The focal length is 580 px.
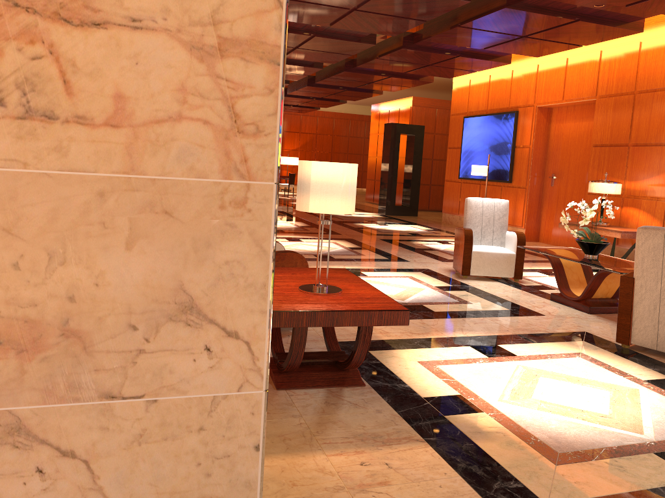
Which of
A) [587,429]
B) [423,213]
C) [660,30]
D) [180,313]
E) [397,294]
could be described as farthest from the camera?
[423,213]

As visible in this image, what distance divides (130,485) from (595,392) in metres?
2.86

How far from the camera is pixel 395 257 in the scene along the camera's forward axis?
8.23 m

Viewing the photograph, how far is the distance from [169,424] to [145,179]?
0.67m

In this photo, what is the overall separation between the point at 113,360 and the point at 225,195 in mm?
523

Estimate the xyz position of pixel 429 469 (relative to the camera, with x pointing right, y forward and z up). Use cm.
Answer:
(41, 243, -103)

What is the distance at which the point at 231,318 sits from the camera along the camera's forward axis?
5.23 feet

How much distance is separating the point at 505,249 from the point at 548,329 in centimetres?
225

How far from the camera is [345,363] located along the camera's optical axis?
3.30 meters

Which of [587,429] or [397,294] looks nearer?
[587,429]

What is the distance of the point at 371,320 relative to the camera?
2925mm

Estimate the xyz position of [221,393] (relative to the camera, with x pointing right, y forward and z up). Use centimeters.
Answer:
(-31, 161, -47)

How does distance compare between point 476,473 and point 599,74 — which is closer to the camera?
point 476,473

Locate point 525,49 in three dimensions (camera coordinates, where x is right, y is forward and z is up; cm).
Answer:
(307, 915, 281)

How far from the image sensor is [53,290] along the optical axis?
1440mm

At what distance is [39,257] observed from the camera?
142 centimetres

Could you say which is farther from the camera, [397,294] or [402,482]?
[397,294]

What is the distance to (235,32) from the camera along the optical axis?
1.51 meters

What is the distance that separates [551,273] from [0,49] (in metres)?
7.42

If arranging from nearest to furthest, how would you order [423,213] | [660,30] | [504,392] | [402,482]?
[402,482]
[504,392]
[660,30]
[423,213]

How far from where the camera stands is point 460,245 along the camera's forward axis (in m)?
7.02

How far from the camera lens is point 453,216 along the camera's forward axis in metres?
13.9

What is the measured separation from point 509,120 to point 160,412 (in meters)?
11.3
